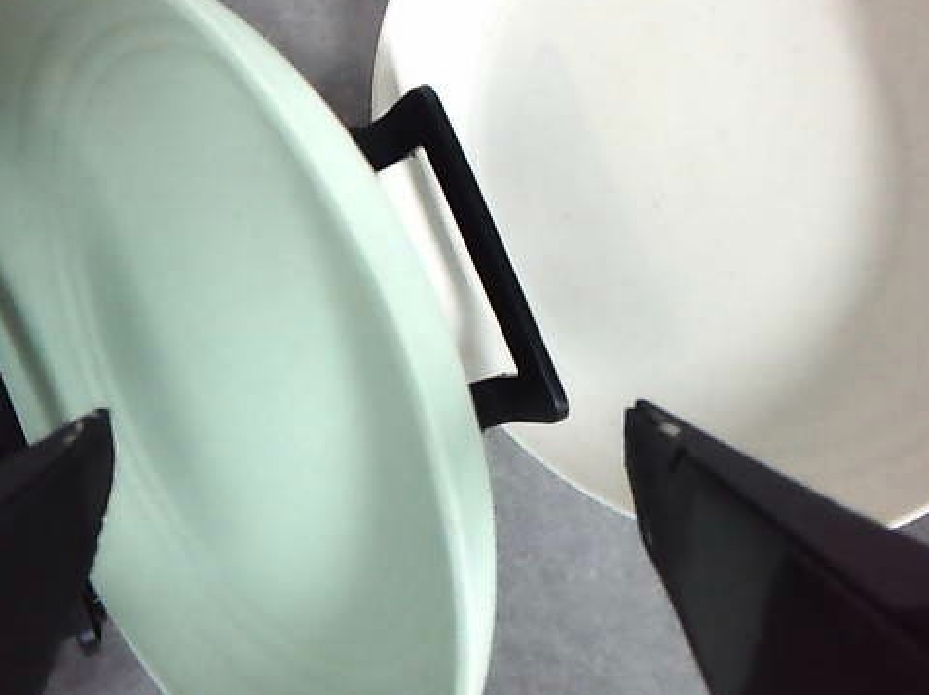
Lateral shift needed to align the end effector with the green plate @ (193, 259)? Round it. Left: 4 centimetres
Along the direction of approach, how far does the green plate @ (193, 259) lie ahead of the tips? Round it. ~8 centimetres
